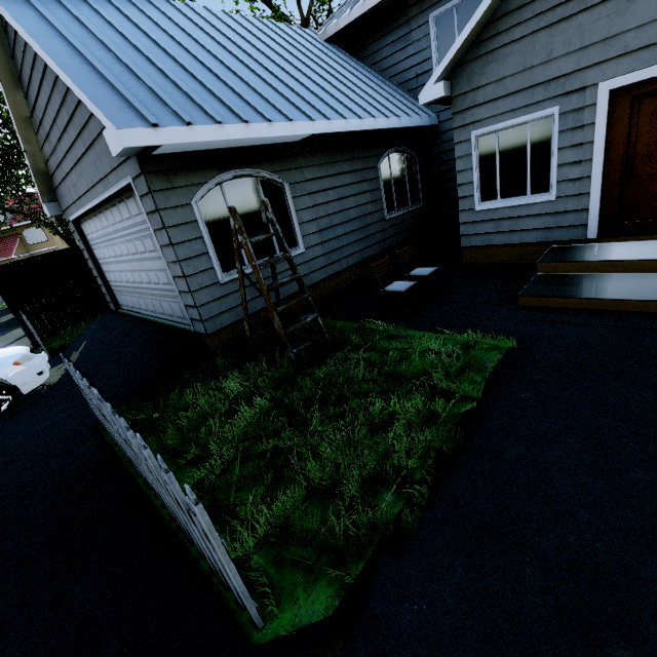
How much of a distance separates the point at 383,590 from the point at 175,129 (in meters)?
5.34

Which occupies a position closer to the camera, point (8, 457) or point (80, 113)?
point (8, 457)

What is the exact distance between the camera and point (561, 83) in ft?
16.4

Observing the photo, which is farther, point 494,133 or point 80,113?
point 494,133

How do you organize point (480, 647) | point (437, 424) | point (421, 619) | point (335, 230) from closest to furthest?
point (480, 647) → point (421, 619) → point (437, 424) → point (335, 230)

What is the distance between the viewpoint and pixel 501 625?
5.59ft

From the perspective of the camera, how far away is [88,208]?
6.87 metres

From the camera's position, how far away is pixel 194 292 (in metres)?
5.23

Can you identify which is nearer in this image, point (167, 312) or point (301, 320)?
point (301, 320)

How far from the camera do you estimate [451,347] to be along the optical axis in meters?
4.00

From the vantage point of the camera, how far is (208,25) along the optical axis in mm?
7082

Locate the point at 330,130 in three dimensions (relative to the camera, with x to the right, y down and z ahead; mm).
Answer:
(29, -3762, 6254)

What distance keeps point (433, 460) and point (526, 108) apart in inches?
234

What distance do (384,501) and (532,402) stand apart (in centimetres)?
166

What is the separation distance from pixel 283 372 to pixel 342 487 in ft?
6.43

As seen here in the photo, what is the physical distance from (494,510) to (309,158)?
6.54 m

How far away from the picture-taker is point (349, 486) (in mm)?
2605

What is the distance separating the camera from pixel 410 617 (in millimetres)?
1831

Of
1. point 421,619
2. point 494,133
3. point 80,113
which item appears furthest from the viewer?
point 494,133

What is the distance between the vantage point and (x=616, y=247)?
5.14m

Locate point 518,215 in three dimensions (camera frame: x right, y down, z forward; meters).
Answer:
(3.54, -2.11, 6.10)

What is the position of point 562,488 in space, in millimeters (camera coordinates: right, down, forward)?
(1593, 1089, 2240)

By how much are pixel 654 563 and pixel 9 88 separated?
11.0 metres
